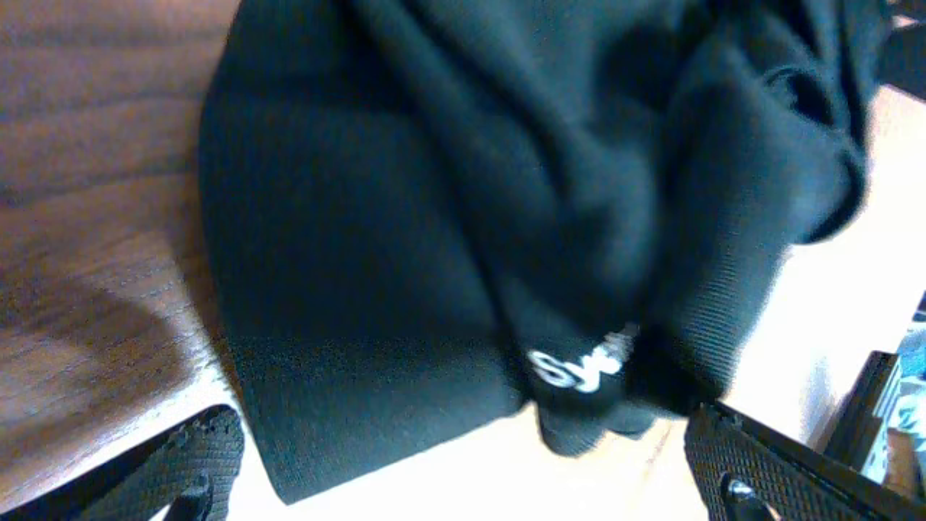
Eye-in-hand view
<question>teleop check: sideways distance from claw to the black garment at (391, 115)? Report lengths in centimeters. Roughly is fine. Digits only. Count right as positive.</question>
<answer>-2</answer>
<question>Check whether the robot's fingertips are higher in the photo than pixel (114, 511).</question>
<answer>yes</answer>
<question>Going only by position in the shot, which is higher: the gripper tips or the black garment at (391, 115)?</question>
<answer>the black garment at (391, 115)</answer>
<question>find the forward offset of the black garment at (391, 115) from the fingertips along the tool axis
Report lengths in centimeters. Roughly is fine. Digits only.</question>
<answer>6</answer>
